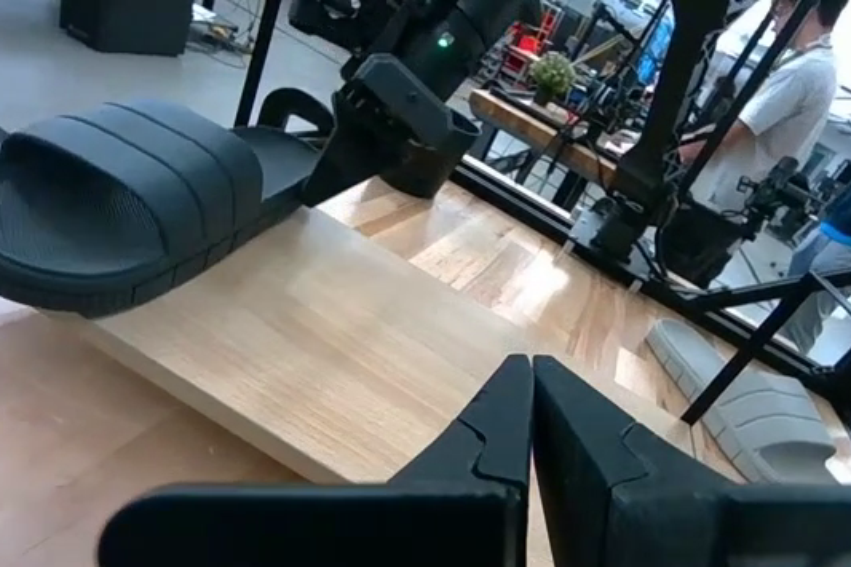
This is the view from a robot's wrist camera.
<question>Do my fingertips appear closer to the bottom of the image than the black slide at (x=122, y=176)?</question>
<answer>yes</answer>
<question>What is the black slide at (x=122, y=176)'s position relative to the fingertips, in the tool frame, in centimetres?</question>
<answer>17.6 cm left, 2.6 cm up, 13.5 cm forward</answer>
